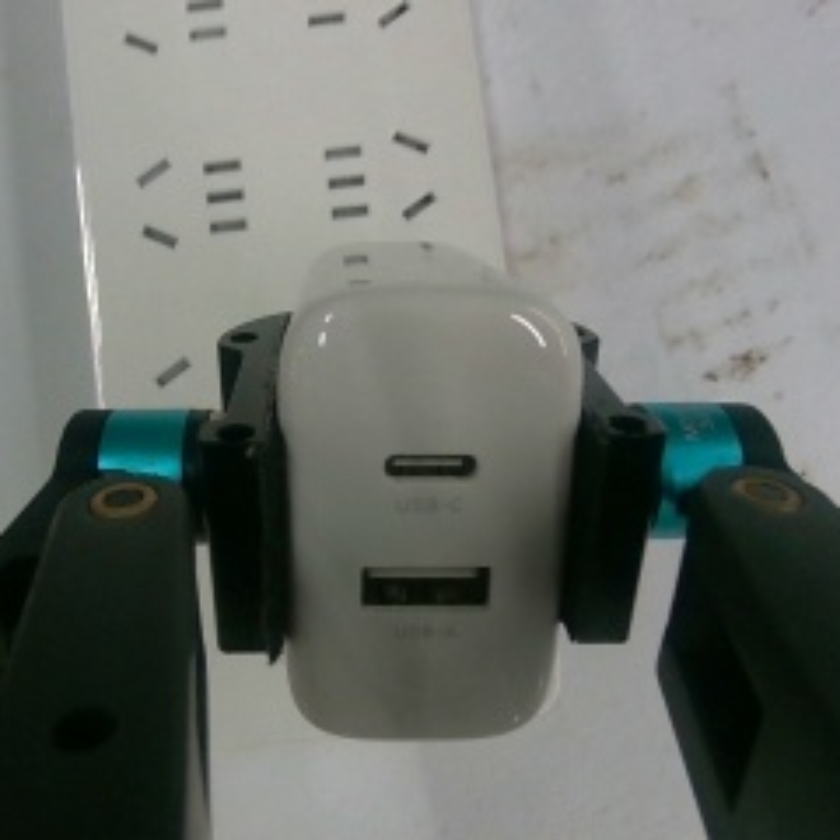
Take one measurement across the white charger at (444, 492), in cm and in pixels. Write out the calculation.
Actual size ≈ 3.2 cm
Edges: (288, 486), (568, 497)
Apparent size = √((568 − 288)² + (497 − 486)²) = 280 px
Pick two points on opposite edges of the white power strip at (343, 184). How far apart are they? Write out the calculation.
Actual size ≈ 8.5 cm
Edges: (82, 207), (490, 172)
Apparent size = √((490 − 82)² + (207 − 172)²) = 409 px
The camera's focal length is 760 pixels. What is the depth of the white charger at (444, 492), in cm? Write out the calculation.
Distance from the camera = focal length × actual size ÷ apparent size = 760 × 3.2 ÷ 280 = 8.7 cm
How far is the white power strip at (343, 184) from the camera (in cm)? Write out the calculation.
Distance from the camera = focal length × actual size ÷ apparent size = 760 × 8.5 ÷ 409 = 15.8 cm
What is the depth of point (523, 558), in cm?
8.9
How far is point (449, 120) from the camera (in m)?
0.158
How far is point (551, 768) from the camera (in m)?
0.176
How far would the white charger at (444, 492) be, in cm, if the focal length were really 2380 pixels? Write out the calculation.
Distance from the camera = focal length × actual size ÷ apparent size = 2380 × 3.2 ÷ 280 = 27.2 cm
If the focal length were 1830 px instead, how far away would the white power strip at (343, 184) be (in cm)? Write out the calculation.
Distance from the camera = focal length × actual size ÷ apparent size = 1830 × 8.5 ÷ 409 = 38.0 cm
